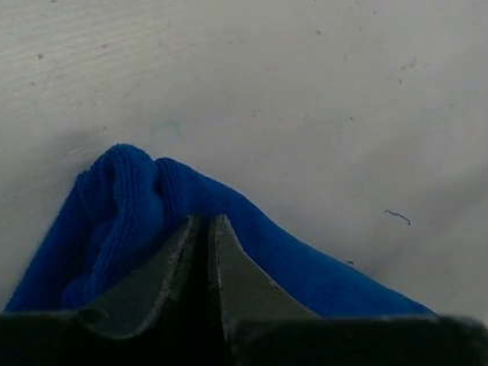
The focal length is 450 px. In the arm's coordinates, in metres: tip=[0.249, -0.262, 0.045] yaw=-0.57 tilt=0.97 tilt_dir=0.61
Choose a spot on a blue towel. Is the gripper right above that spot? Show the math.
Blue towel: at (129, 201)
Where the gripper would land: (162, 211)
Error right in the image: about -0.025 m
Error up in the image: about 0.008 m
Image right, in the arm's axes = (cos(yaw), sin(yaw)) = (cos(-0.57), sin(-0.57)) = (0.842, -0.540)
Image up, in the arm's axes = (-sin(yaw), cos(yaw)) = (0.540, 0.842)
Move = error right * image right + error up * image up = -0.025 * (0.842, -0.540) + 0.008 * (0.540, 0.842) = (-0.017, 0.020) m
New position = tip + move = (0.249, -0.262) + (-0.017, 0.020) = (0.232, -0.242) m
Length of the move = sqrt((-0.017)^2 + 0.020^2) = 0.026 m
Lined up (within 0.02 m)? 0.026 >= 0.02, so no
